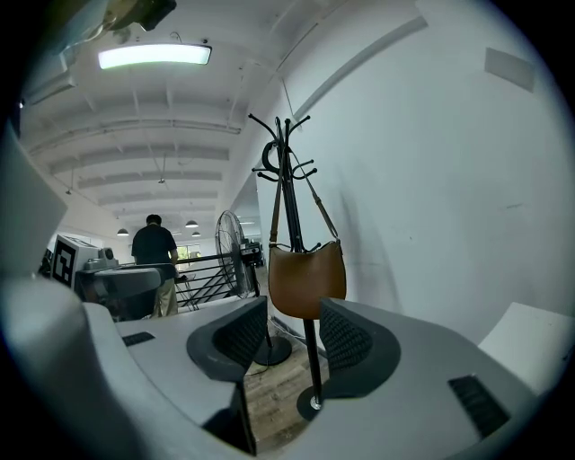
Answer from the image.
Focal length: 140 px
1. What's the z-distance of the bag near (307, 278) from the camera in centimetres? Reply in plain English.
40.6 cm or so.
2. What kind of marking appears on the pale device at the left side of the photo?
A black-and-white square marker pattern
3. Farther one, the spot at pixel (309, 243) or the spot at pixel (384, 161)? Reply in plain English.
Probably the spot at pixel (309, 243).
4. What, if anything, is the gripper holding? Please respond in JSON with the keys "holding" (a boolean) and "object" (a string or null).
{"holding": false, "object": null}
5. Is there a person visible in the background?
Yes, a person is standing there.
6. The spot at pixel (289, 201) is how far from the camera in centimetres? Reply in plain English.
Looks like 57.6 cm.
7. Who's farther from the camera here, the spot at pixel (176, 225) or the spot at pixel (266, 151)? Reply in plain English.
The more distant is the spot at pixel (176, 225).
